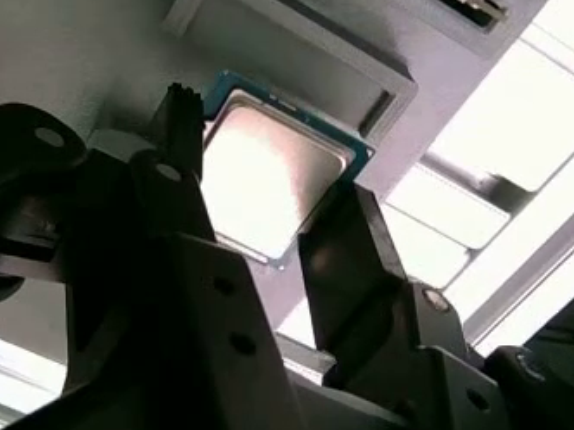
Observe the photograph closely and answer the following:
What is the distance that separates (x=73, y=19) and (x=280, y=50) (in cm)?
5.0

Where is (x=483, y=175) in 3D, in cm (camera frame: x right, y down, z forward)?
(5.4, -1.1, 19.7)

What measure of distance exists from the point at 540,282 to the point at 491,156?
0.160 ft

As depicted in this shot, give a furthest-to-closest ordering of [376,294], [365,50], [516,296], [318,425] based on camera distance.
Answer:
[516,296] → [365,50] → [376,294] → [318,425]

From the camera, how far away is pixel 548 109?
0.612ft

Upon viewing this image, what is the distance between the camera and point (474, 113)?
0.607 ft

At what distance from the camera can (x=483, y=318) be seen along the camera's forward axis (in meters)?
0.225

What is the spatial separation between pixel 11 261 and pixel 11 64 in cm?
7.7

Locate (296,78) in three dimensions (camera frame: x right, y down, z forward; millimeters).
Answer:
(2, -32, 160)

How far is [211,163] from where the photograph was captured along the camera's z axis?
0.149 metres

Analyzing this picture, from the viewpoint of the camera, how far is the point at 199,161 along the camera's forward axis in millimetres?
125

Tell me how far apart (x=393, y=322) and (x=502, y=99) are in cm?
8.5

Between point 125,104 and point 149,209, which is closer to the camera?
point 149,209

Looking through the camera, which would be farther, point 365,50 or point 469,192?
point 469,192

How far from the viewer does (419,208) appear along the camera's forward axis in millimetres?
201

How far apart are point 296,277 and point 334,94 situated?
62 mm

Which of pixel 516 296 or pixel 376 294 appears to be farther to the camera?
pixel 516 296

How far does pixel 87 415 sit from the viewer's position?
2.80 inches

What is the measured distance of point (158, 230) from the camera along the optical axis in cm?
9.8

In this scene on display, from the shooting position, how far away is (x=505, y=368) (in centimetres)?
11.8

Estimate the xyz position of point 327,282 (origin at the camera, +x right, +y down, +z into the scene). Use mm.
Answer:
(8, 14, 149)

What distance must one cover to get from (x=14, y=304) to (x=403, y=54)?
0.134 m

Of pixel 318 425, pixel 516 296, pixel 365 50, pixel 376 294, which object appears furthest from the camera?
pixel 516 296
